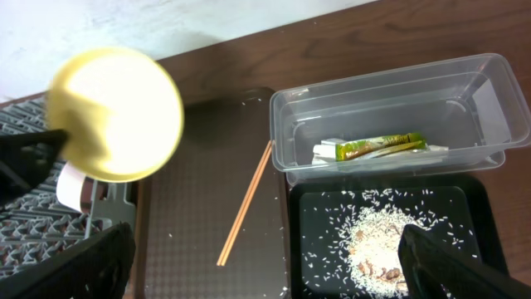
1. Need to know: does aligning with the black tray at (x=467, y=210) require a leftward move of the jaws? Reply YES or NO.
NO
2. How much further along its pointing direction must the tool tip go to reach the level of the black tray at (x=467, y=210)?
24.1 cm
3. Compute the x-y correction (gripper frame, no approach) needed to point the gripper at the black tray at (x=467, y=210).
right by 29.1 cm, down by 16.8 cm
